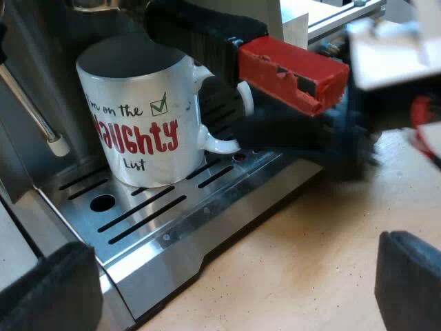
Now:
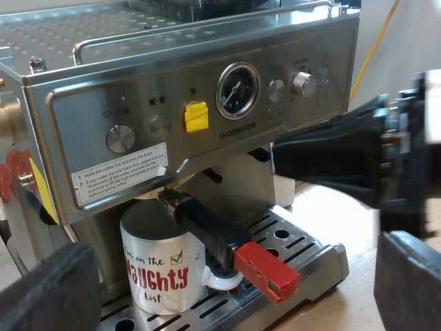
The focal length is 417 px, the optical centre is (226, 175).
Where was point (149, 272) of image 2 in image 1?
[124, 127]
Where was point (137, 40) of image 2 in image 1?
out of view
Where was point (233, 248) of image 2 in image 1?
[236, 42]
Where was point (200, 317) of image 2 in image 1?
[198, 187]
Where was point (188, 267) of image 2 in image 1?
[177, 121]
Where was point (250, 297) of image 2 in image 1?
[261, 162]
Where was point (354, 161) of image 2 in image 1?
out of view
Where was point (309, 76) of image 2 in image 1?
out of view
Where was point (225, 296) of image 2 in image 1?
[229, 163]
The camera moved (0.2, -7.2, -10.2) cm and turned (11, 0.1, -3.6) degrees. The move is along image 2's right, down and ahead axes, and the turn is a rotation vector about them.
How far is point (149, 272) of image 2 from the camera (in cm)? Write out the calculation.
In image 1: (124, 127)
Lens distortion: small
With the camera's turn undone = (124, 127) rotated by (-11, -0.1, 3.6) degrees = (124, 201)
Parallax in y = 201 − 272 = -71 px
Pixels from centre = 201 − 175 = 26 px
Depth = (focal length × move down − pixels from centre × move ahead) / parallax = (417 × (-7.2) − 26 × (-10.2)) / (-71) = (-3002.4 − (-265.2)) / (-71) = -2737.2 / (-71) = 38.6 cm
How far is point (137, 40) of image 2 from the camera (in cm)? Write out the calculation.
In image 1: out of view, so can't triangulate
Depth by eye ≈ 28.2 cm
